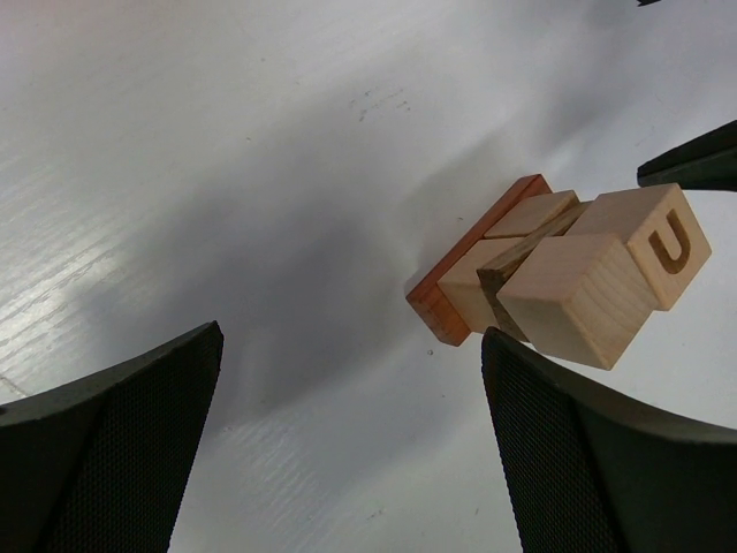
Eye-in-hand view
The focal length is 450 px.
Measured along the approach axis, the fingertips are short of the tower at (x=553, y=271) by one centimetre.
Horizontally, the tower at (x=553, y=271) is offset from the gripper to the right.
